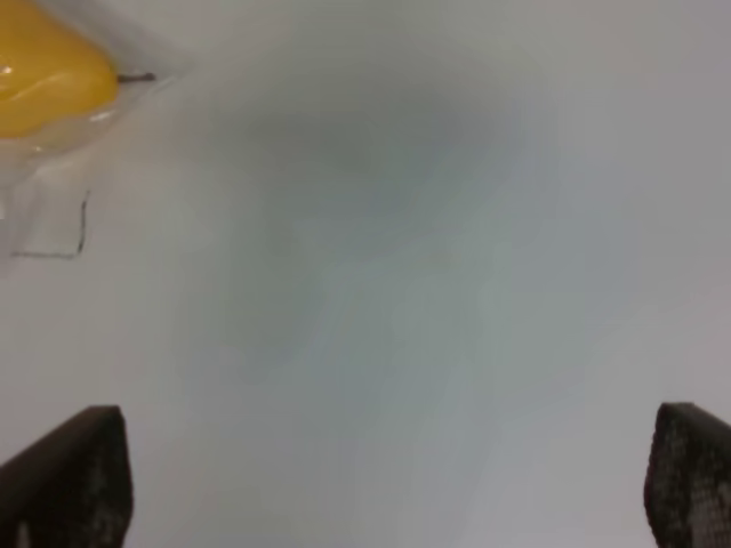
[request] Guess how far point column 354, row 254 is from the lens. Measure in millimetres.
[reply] 387
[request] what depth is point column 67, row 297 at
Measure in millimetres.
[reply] 370
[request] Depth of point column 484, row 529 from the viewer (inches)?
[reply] 13.4
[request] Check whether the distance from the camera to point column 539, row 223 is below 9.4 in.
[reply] nope
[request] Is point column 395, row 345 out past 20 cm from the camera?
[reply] yep
